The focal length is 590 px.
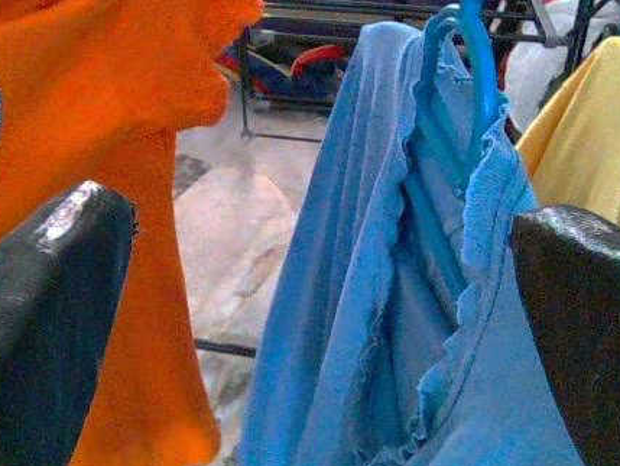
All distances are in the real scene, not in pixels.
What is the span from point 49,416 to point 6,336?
0.01m

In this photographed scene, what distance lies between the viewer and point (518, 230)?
0.335 feet

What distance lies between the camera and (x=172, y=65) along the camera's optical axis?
15.97 inches

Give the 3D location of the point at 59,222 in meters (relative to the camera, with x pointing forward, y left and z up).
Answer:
(0.076, 0.033, 0.001)

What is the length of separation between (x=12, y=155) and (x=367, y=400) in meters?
0.24

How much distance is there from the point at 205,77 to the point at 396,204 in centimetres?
21.5

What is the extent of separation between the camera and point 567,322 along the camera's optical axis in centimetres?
8.8

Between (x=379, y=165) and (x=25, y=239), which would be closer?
(x=25, y=239)

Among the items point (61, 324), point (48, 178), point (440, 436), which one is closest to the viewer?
point (61, 324)

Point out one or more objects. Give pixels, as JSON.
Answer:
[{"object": "blue hanger", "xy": [473, 25]}]

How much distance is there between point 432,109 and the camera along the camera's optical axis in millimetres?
257

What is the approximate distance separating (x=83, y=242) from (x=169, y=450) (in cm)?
60.3

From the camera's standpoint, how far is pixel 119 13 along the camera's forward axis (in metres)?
0.36

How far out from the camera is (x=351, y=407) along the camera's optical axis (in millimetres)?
306

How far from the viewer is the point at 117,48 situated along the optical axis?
37.0 cm

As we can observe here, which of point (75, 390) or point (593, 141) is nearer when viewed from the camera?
point (75, 390)

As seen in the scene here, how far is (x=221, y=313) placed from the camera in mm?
1092

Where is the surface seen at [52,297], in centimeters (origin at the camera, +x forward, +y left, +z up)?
(6.7, 3.0, -0.7)
